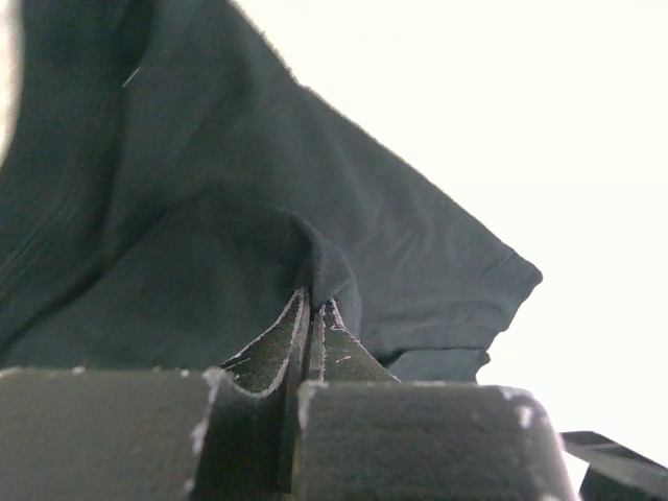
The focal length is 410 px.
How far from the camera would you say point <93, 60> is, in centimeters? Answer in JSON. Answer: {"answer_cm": 13.8}
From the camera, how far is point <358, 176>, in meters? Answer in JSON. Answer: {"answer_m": 0.258}
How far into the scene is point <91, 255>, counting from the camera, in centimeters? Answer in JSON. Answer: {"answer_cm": 16.7}
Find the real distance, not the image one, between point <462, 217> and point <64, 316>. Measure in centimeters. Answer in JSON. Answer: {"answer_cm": 32.8}
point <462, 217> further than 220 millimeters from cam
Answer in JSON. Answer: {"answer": true}
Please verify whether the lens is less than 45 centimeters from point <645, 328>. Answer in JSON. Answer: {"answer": false}
